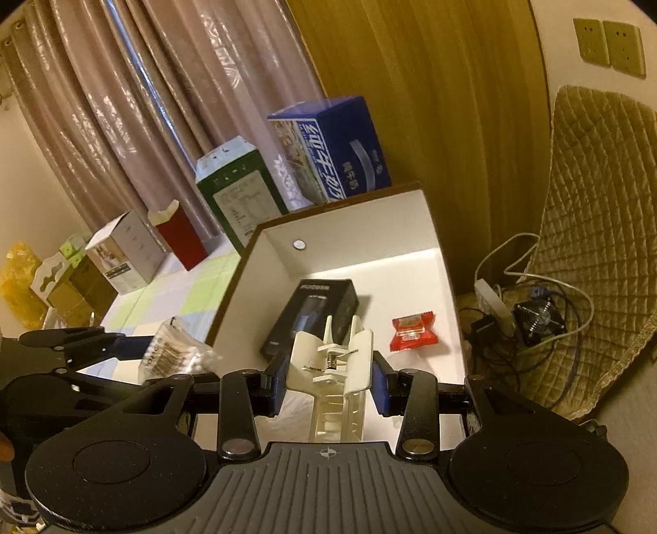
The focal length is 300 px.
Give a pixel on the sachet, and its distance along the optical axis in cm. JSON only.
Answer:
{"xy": [413, 331], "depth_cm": 32.0}

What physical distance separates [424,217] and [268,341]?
266mm

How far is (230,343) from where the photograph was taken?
335 mm

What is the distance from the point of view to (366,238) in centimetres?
44.4

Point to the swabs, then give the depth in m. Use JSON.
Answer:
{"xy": [173, 353], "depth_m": 0.191}

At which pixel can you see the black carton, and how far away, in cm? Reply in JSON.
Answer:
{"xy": [312, 316], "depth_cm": 37.4}

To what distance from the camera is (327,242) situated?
45.7cm

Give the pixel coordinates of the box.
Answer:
(431, 230)

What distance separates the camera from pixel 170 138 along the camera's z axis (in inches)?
50.50

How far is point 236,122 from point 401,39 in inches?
42.85

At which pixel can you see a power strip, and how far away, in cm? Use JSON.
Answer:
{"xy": [495, 306], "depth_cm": 60.7}

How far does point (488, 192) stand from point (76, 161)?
7.166 ft

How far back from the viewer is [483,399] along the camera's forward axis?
72mm

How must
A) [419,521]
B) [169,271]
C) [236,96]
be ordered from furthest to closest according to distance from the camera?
[236,96] → [169,271] → [419,521]

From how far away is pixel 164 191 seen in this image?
150.7 centimetres

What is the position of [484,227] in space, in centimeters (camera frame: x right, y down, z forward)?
(40.8, -14.8, 71.8)

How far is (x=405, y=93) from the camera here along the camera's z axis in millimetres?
516

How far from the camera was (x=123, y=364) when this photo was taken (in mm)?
530

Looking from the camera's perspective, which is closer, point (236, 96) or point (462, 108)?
point (462, 108)

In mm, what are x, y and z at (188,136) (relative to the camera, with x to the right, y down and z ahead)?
(-693, -738, 1291)

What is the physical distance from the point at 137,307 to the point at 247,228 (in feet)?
1.282

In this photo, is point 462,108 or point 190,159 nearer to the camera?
point 462,108
